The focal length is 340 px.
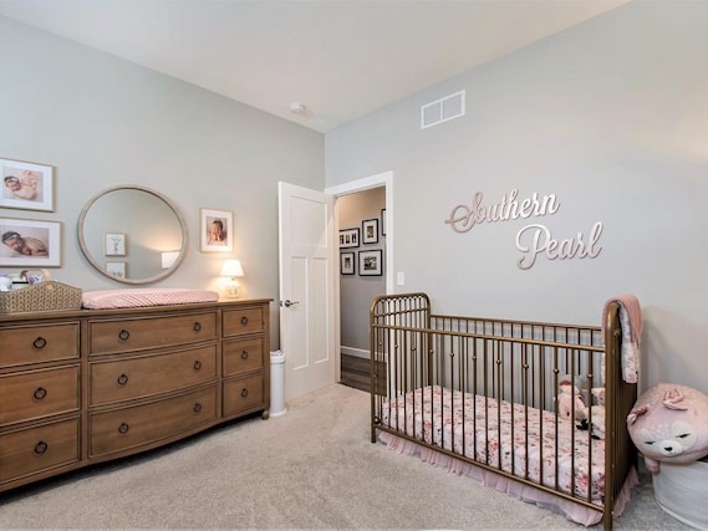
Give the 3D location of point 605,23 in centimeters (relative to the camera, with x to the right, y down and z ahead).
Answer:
(144, -139, 201)

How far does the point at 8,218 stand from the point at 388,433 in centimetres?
261

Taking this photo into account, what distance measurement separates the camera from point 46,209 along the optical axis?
6.71 ft

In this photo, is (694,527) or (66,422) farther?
(66,422)

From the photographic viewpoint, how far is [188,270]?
2.66 metres

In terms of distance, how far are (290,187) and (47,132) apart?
1651 mm

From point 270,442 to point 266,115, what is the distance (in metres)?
2.75

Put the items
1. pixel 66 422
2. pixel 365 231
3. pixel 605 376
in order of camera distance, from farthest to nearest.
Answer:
pixel 365 231
pixel 66 422
pixel 605 376

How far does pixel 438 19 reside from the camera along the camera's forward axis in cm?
203

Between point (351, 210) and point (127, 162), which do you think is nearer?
point (127, 162)

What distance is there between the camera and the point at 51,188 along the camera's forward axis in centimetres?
206

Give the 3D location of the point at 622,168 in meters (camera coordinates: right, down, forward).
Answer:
(1.51, -0.55, 1.97)

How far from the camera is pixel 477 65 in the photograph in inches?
98.9

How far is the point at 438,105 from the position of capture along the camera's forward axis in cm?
277

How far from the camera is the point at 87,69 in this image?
2.21m

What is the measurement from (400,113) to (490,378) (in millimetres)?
2273

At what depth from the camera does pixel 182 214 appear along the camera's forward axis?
8.59ft

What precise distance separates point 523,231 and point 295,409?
7.29 ft

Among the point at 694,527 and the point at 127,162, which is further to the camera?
the point at 127,162

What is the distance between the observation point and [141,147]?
244 centimetres

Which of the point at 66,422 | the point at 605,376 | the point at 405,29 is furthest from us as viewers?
the point at 405,29

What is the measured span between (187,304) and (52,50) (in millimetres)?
1764

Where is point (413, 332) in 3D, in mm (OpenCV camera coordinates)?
(374, 424, 2182)
